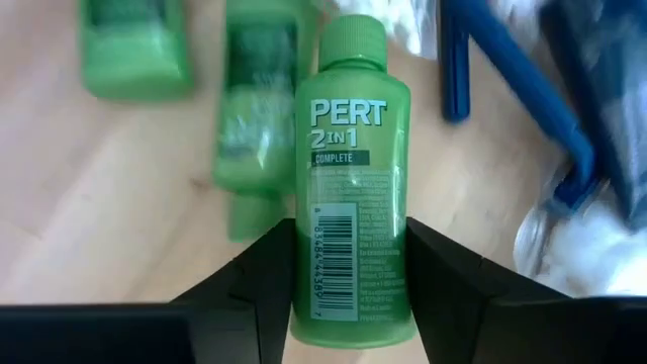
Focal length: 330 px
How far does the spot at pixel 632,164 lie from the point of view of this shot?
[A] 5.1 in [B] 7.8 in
A
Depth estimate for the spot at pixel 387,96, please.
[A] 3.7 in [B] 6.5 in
A
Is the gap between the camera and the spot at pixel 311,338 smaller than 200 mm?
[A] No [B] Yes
B
